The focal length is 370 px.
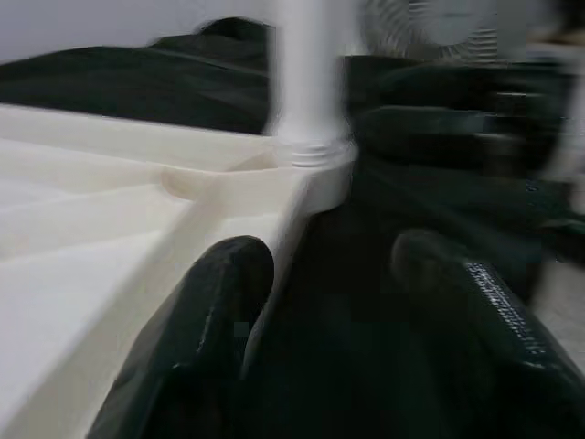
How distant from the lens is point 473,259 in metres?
0.075

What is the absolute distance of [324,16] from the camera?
0.175 m

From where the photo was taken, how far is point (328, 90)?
19.3cm

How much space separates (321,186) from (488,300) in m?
0.148

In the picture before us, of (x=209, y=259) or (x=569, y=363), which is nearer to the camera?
(x=569, y=363)

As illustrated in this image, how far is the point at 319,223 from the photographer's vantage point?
222 millimetres

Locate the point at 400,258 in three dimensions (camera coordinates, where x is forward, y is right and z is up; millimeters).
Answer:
(94, 26, -10)

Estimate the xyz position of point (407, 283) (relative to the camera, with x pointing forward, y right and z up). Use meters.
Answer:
(0.090, 0.027, -0.016)

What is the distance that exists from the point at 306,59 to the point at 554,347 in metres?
0.162

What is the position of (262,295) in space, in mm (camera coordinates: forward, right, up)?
(93, -8, -19)

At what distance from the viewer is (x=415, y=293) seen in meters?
0.084

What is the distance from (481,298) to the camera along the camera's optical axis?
0.066 meters

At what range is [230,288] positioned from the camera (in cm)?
7.0

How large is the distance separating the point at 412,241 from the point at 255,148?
0.144 m

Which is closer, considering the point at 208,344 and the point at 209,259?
the point at 208,344

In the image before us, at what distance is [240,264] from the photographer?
80 millimetres

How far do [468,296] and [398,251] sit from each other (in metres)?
0.031

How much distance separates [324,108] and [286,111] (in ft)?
0.065

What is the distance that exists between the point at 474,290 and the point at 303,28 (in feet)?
0.501

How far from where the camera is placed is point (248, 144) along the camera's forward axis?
0.711 feet
